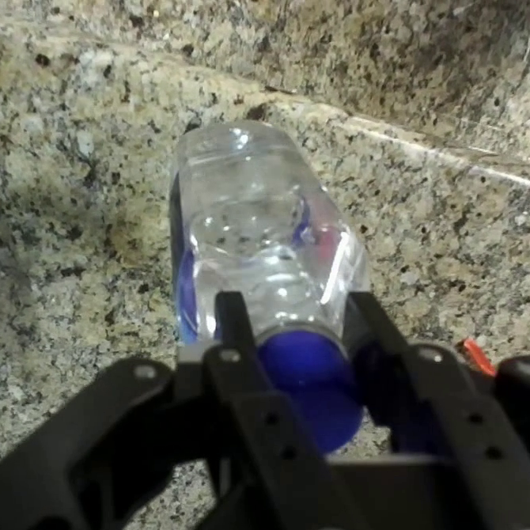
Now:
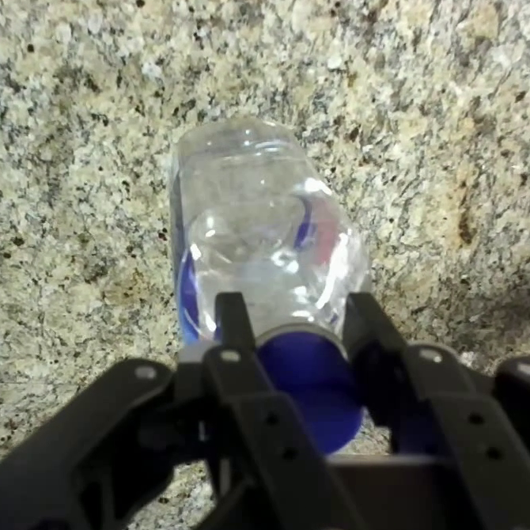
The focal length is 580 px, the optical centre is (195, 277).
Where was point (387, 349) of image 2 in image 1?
on the gripper
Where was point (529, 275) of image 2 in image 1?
out of view
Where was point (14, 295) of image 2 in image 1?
out of view
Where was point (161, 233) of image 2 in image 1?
out of view
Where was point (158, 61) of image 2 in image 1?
out of view
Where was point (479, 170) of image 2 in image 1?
out of view
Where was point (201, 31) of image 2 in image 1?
out of view
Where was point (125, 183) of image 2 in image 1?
out of view
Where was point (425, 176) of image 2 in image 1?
out of view
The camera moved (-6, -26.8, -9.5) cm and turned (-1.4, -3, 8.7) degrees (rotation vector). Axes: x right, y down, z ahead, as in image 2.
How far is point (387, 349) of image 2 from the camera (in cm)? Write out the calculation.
Match in image 1: it moves with the camera, so can't triangulate
Estimated depth ≈ 13.6 cm
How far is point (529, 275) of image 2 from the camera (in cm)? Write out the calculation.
Match in image 1: out of view, so can't triangulate
Estimated depth ≈ 48.9 cm
